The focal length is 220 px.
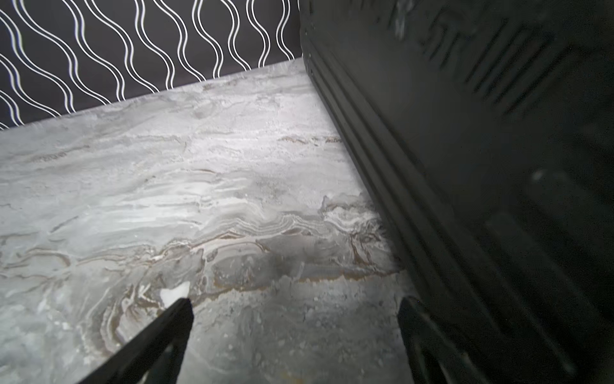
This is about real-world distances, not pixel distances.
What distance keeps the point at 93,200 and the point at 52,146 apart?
5.61 inches

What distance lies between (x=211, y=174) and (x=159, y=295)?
0.355 ft

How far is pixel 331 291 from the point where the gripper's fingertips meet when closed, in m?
0.056

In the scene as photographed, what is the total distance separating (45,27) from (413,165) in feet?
1.693

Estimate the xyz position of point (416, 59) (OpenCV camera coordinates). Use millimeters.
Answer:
(51, -51, 91)

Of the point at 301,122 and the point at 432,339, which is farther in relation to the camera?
the point at 301,122

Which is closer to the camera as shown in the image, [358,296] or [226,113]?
[358,296]

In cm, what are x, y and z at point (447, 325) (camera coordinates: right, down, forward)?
(5.4, 4.6, 7.6)

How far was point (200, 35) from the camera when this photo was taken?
351 mm

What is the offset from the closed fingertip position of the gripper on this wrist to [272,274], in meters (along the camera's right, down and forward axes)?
(-0.019, 0.007, 0.059)

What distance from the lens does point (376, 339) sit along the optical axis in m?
0.126

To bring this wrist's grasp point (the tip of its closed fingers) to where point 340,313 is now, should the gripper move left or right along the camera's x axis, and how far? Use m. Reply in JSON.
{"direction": "right", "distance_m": 0.026}

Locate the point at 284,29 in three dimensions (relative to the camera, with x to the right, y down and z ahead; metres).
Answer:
(-0.022, -0.255, 0.371)

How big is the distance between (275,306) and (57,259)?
0.188 meters

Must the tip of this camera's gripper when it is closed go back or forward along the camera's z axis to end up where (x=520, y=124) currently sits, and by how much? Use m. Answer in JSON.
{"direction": "back", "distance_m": 0.039}

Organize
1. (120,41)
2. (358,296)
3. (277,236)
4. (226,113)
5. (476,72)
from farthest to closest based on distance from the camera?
(120,41)
(226,113)
(277,236)
(358,296)
(476,72)

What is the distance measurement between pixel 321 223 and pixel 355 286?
1.97 inches

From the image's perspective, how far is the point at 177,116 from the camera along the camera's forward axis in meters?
0.292

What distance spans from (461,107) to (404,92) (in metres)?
0.033

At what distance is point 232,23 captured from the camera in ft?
1.151

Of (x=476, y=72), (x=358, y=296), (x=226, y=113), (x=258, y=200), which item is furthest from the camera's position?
(x=226, y=113)

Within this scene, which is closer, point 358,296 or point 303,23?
point 358,296

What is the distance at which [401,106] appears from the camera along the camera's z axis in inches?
4.15

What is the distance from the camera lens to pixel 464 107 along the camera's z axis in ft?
0.238

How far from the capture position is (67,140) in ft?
0.922

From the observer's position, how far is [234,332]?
0.135 m

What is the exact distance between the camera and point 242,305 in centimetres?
14.4
